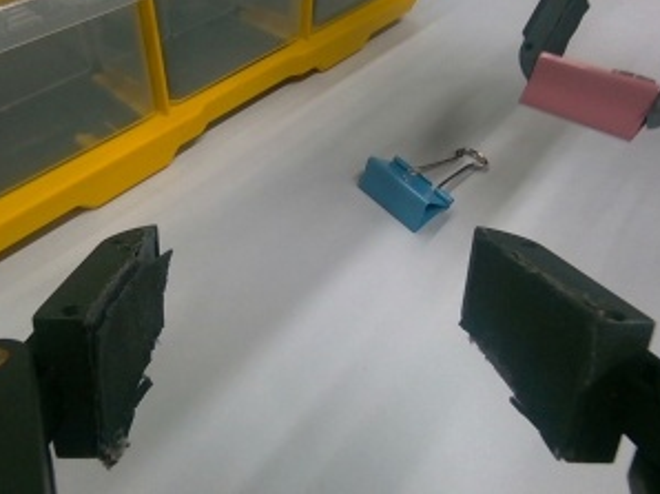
Any idea how wide the pink binder clip at (590, 96) is, in centimetres? Reply in plain English. In reality, the pink binder clip at (590, 96) is 2.1 centimeters wide.
What is the distance between the camera and the blue binder clip at (406, 191), in centimetres? Reply in plain English. Relative to the camera, the blue binder clip at (406, 191) sits at a depth of 24.4 centimeters.
I want to know how far the pink binder clip at (590, 96) is from the camera. Answer in centimetres. Reply in plain English. The camera's distance to the pink binder clip at (590, 96) comes out to 17.8 centimeters.
